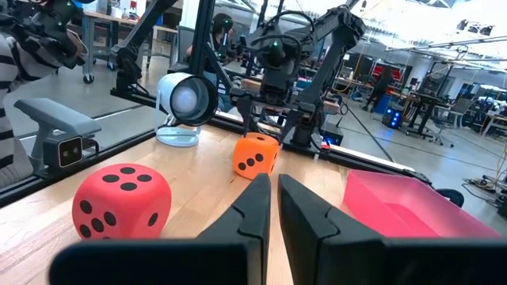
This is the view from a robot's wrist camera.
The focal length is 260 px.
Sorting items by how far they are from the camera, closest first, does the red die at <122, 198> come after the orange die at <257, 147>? no
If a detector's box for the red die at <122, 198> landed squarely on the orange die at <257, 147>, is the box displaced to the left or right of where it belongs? right
